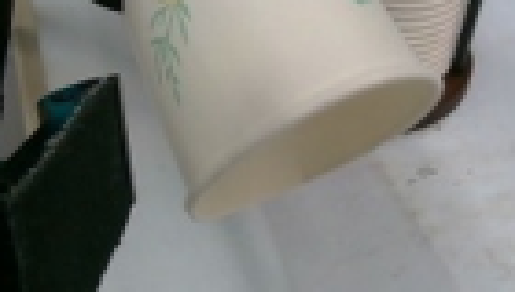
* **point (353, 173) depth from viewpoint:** 28.9 cm
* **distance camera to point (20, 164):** 7.7 cm
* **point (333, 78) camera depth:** 10.7 cm
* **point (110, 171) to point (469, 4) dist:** 23.7 cm
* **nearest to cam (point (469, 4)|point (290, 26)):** point (290, 26)
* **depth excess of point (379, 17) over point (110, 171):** 2.1 cm
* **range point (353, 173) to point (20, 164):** 22.6 cm
